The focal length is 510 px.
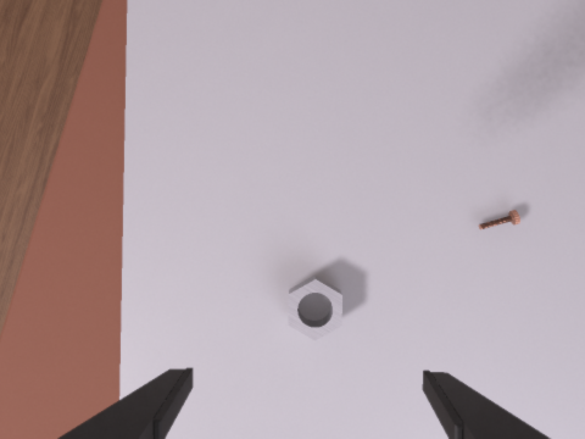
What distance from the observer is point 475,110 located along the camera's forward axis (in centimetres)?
25.1

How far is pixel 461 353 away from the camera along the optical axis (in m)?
0.257

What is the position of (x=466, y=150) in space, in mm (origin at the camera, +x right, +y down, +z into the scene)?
(86, -34, 252)

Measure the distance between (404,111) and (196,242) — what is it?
0.122 metres

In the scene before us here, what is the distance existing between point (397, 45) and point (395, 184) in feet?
0.223

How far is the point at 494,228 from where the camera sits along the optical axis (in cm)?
25.3

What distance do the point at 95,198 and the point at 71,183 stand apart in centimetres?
1.4

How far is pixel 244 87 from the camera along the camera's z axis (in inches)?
9.94

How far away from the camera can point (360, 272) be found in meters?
0.256

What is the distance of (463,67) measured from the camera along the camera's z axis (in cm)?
25.0

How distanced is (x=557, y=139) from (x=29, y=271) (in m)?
0.272

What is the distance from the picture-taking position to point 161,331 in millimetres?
259

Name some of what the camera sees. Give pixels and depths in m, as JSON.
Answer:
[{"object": "bolt", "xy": [511, 218], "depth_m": 0.248}, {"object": "nut", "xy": [319, 324], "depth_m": 0.247}]

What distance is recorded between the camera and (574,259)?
0.253m

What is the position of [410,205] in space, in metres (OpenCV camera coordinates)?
(0.058, -0.007, 0.254)
